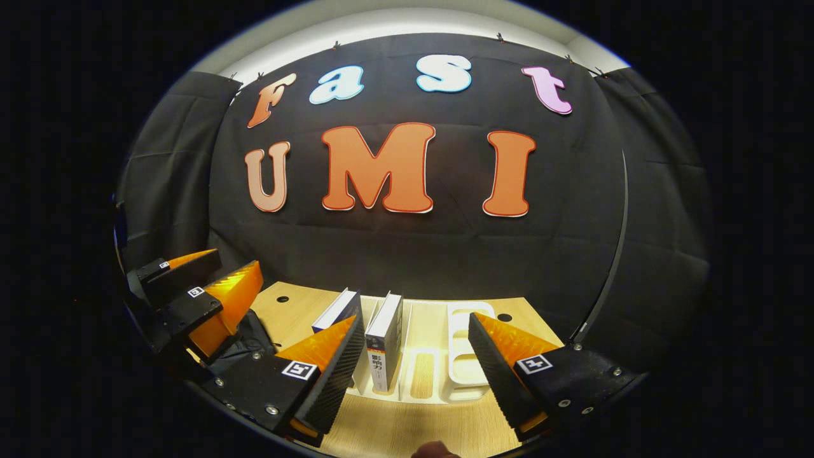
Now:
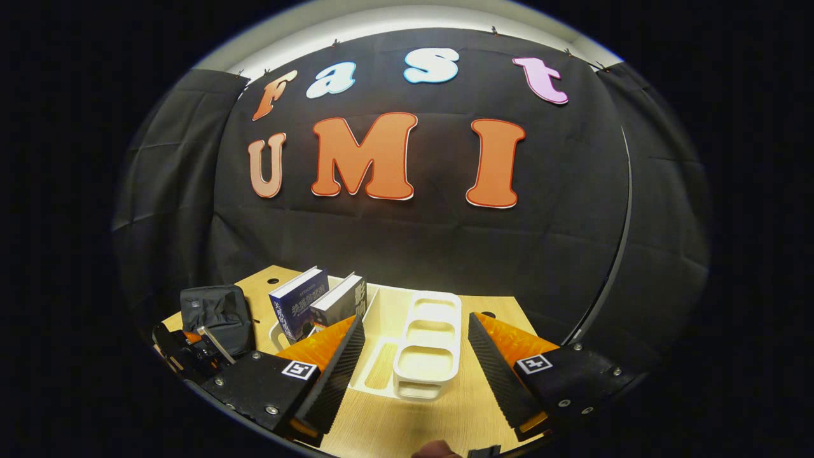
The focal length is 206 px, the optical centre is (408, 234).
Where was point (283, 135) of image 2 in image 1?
[287, 144]
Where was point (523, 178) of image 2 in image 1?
[533, 187]
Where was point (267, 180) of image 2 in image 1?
[269, 194]
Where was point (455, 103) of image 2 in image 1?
[470, 114]
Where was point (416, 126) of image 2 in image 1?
[434, 137]
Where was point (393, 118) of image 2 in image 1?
[410, 129]
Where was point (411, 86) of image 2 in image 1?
[425, 95]
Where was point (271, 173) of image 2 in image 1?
[274, 186]
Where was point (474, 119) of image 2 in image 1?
[489, 131]
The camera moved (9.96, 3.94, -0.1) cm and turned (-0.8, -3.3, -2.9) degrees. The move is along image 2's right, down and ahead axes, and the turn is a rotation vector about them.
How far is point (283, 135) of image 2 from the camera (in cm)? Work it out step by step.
Match in image 1: (287, 144)
Lens distortion: too large to triangulate
Depth ≈ 63.1 cm
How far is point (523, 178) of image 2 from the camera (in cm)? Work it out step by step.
Match in image 1: (533, 187)
Lens distortion: too large to triangulate
Depth ≈ 55.5 cm
